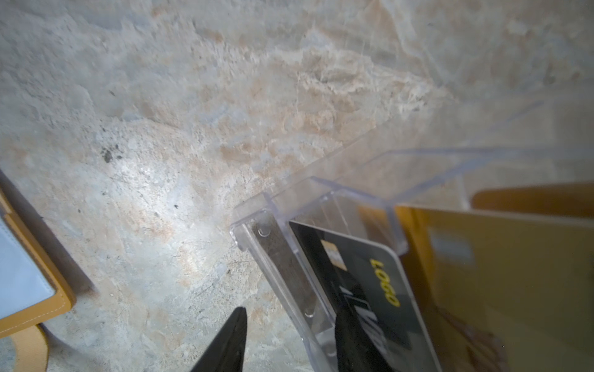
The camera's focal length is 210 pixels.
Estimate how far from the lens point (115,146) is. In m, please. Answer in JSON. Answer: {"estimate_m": 0.113}
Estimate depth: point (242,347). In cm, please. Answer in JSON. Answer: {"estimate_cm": 8.4}
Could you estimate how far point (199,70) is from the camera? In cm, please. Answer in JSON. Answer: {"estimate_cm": 10.7}
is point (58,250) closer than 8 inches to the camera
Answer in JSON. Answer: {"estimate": true}
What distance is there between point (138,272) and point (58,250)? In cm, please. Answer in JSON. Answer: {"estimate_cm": 4.7}
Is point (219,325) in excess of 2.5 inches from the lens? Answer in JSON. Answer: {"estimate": true}
